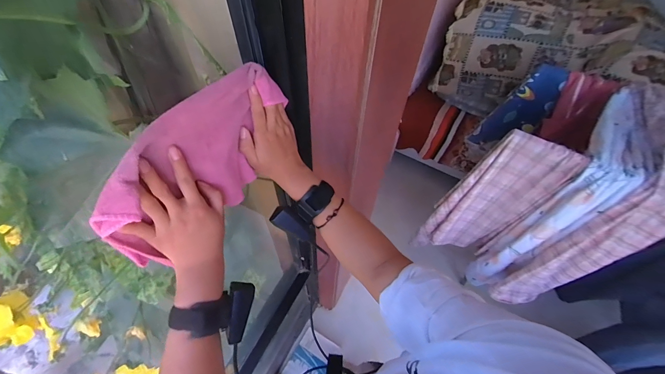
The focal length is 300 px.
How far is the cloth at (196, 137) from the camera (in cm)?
35.9
